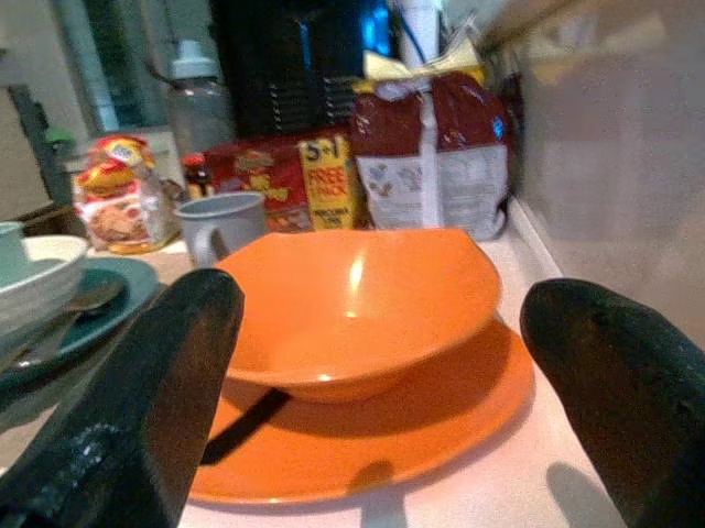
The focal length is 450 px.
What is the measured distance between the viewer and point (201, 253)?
1.163 ft

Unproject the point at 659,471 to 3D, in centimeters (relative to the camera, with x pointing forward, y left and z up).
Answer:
(6.4, -4.4, -3.0)

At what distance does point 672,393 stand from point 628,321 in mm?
14

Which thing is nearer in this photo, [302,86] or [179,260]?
[179,260]

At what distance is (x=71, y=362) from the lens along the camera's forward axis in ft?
0.980

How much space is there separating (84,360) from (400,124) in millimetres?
322

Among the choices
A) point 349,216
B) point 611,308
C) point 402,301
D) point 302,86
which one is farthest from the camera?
point 302,86

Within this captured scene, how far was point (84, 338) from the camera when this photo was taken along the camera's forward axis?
0.287m

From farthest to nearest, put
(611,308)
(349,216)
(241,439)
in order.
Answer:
1. (349,216)
2. (241,439)
3. (611,308)

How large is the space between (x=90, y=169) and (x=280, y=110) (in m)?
0.259

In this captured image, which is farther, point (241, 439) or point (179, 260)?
point (179, 260)

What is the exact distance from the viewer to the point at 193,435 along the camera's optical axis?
0.075 metres

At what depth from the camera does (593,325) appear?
0.252 feet

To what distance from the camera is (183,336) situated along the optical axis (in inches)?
2.78

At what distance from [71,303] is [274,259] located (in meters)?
0.162

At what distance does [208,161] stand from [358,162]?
17.6 cm

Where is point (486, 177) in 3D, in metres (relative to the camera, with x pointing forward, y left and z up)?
(0.413, -0.125, 0.076)

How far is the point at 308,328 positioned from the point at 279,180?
23.0 cm

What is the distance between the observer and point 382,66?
56.4cm

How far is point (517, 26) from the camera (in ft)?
1.253

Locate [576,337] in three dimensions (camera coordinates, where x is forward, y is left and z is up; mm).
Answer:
(82, -41, -14)

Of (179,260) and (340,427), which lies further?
(179,260)

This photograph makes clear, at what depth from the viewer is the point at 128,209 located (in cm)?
52.6
